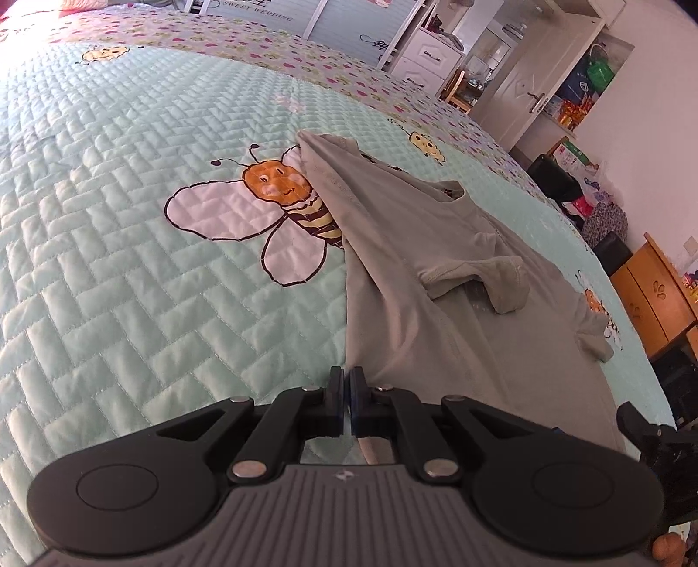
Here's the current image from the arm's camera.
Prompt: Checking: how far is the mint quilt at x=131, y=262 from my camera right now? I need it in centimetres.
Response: 14 cm

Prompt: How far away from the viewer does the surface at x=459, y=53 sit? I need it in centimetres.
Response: 166 cm

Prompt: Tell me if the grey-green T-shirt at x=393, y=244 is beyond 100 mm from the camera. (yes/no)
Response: yes

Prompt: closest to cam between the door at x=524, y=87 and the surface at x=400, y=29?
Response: the surface at x=400, y=29

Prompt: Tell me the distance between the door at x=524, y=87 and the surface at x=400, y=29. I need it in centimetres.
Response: 125 cm

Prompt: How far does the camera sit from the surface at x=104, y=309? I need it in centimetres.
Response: 12 cm

